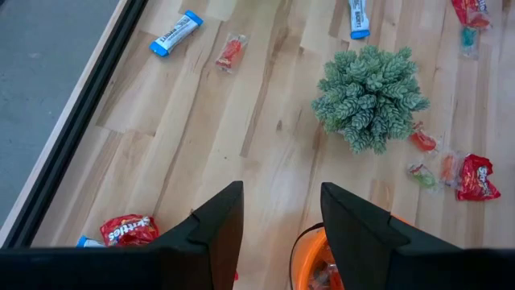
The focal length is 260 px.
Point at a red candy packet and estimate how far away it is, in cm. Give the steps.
Pixel: (131, 229)
Edge pixels: (101, 231), (157, 228)
Span in pixels = √((157 - 101)² + (231 - 228)²) = 56 px
Real span ≈ 7.3 cm
Depth = focal length · real span / span in pixels = 260 · 7.3 / 56 = 33.9 cm
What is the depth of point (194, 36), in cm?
43.7
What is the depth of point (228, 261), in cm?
7.5
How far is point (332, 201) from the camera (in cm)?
9.1
